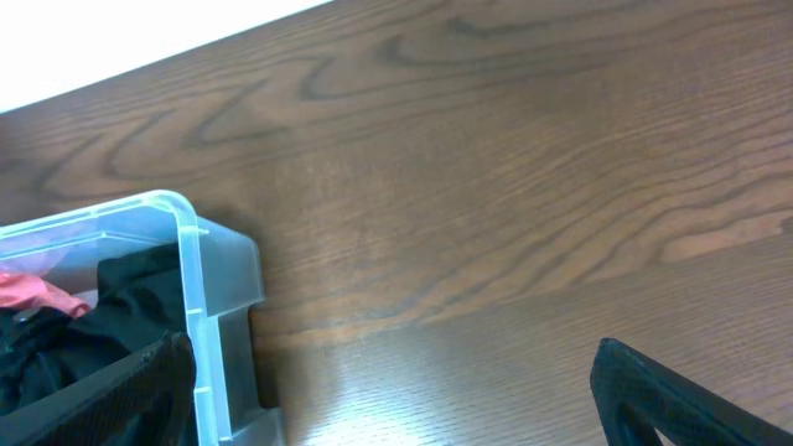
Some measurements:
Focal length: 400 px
How much lateral travel brings the tool tip in line with the dark garment at 58,347? Tell me briefly. Answer: 31.5 centimeters to the left, roughly.
How much lateral travel brings the tool tip in line with the container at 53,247? Tell me briefly. Answer: 26.8 centimeters to the left, roughly.
Estimate how much forward motion is left before the fingertips draw even with the container. Tell me briefly. Answer: Roughly 20.2 centimeters.
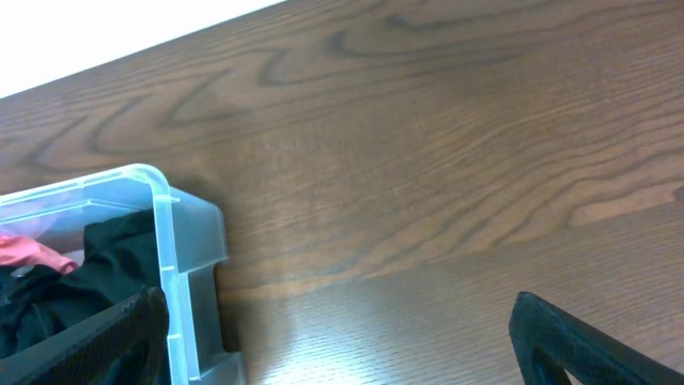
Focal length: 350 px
How much lateral travel brings the tool tip in line with the dark garment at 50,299? Tell me briefly. Answer: 31.7 centimeters to the left, roughly.
How much lateral travel brings the tool tip in line with the container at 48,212? Tell me briefly. Answer: 26.4 centimeters to the left, roughly.
Estimate how much forward motion is left before the fingertips draw even with the container. Tell me briefly. Answer: Roughly 20.0 centimeters.
